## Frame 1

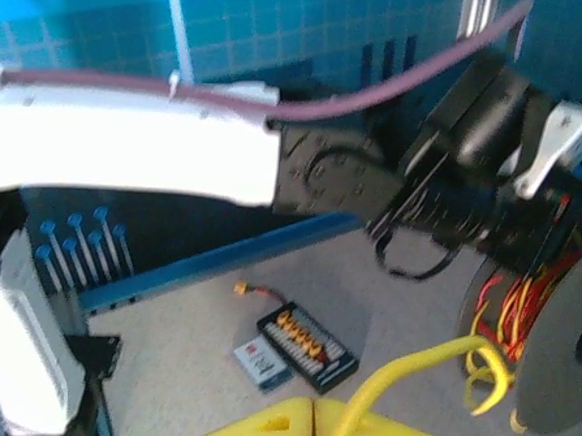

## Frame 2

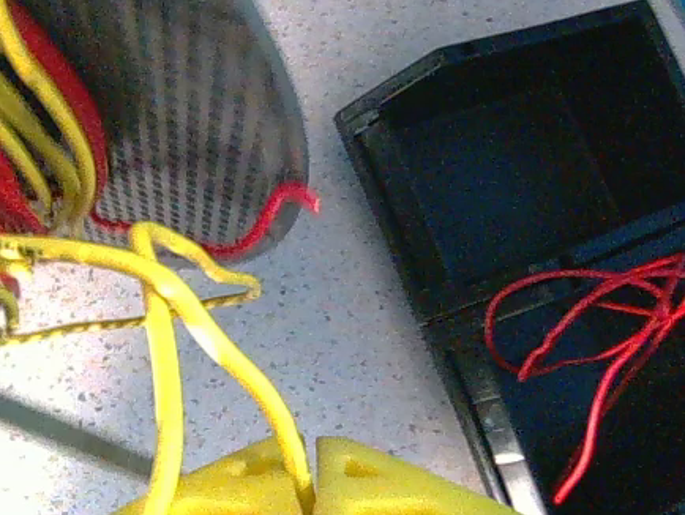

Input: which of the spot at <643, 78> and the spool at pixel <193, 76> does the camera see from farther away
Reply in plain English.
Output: the spot at <643, 78>
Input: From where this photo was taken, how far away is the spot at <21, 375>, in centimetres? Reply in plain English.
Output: Around 28.5 cm.
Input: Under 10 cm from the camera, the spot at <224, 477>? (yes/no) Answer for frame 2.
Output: Yes.
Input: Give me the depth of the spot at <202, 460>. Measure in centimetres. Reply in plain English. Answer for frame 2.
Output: Roughly 30.2 cm from the viewpoint.
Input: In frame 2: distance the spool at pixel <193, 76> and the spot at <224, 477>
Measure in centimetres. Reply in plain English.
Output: ~6.4 cm
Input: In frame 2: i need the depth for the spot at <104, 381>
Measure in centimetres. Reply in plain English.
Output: Maybe 29.6 cm.
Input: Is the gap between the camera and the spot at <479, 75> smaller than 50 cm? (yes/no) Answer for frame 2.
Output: Yes.
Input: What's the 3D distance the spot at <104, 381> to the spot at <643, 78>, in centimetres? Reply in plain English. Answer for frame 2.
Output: Roughly 33.3 cm.
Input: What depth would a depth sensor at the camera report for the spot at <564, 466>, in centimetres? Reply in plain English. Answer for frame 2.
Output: The spot at <564, 466> sits about 35.3 cm away.
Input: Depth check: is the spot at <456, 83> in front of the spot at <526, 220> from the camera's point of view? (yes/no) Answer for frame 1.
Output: Yes.
